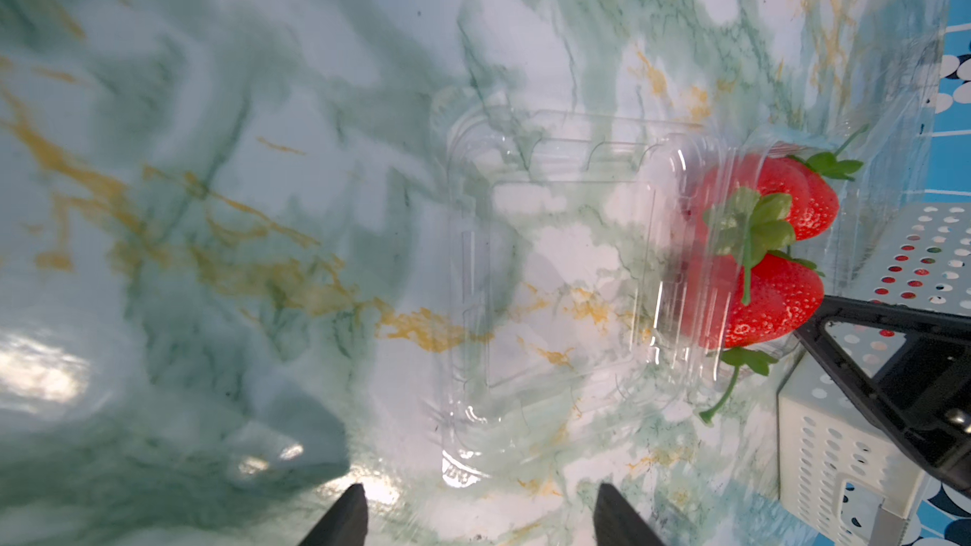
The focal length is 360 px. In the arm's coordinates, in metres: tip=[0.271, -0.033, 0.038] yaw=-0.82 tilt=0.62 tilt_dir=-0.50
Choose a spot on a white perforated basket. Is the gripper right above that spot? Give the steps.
White perforated basket: at (851, 483)
Spot straight below the gripper: (426, 445)
Gap right in the image ≈ 0.338 m
Gap up in the image ≈ -0.139 m
Image right, in the arm's axes = (cos(yaw), sin(yaw)) = (cos(-0.82), sin(-0.82)) = (0.682, -0.731)
Image up, in the arm's axes = (-sin(yaw), cos(yaw)) = (0.731, 0.682)
Move = gap right × image right + gap up × image up = 0.338 × (0.682, -0.731) + (-0.139) × (0.731, 0.682) = (0.129, -0.342) m
New position = tip + move = (0.271, -0.033) + (0.129, -0.342) = (0.400, -0.375) m
Distance to move = √(0.129² + (-0.342)²) = 0.366 m
Lined up (within 0.02 m)? 0.366 ≥ 0.02, so no
